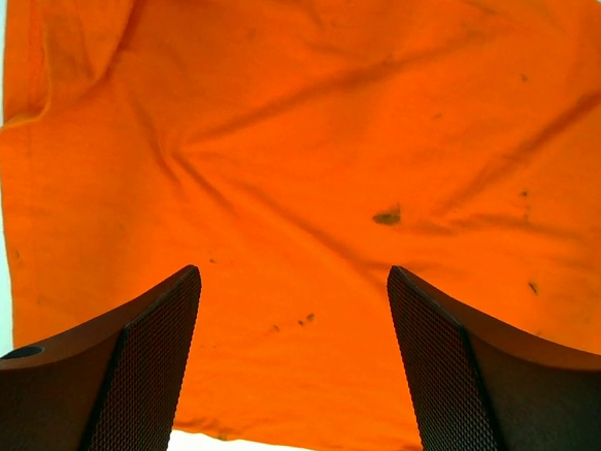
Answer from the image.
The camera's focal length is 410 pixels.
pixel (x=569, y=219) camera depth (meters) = 0.313
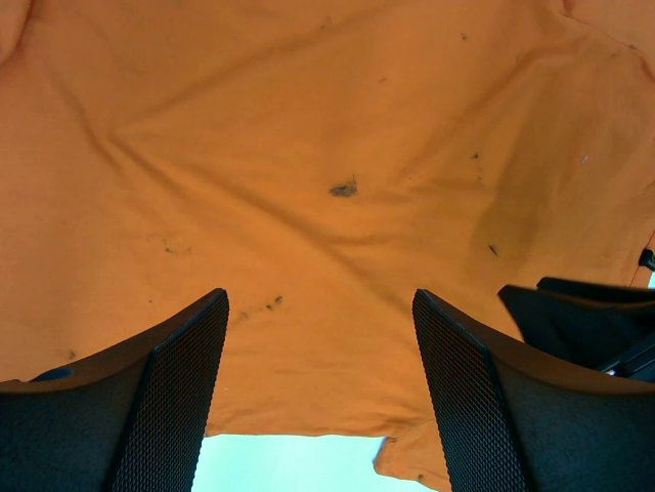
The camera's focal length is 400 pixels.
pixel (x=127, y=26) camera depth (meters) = 0.236
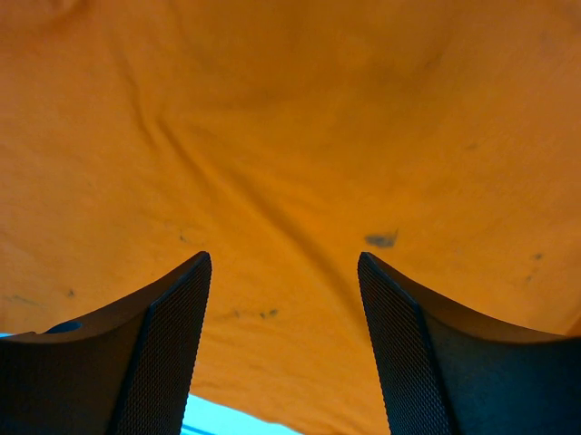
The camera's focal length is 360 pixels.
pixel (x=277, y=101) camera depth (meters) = 0.200
